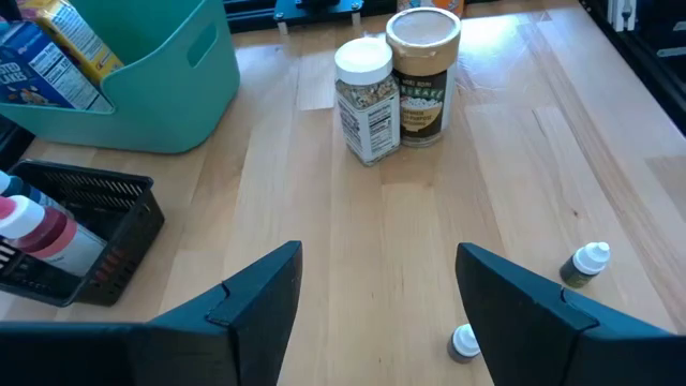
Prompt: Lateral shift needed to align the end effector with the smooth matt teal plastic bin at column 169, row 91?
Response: 175 millimeters left

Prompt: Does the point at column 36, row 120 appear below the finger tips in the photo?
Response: no

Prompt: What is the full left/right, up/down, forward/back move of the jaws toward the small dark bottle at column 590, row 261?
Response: 150 millimeters right, 62 millimeters down, 103 millimeters forward

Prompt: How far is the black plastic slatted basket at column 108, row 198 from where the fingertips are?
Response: 325 millimeters

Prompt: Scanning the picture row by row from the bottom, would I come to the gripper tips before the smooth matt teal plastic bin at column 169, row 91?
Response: yes

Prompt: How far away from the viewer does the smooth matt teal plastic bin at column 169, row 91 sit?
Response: 320 millimeters

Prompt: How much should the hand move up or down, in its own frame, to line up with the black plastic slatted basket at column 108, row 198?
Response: 60 millimeters down

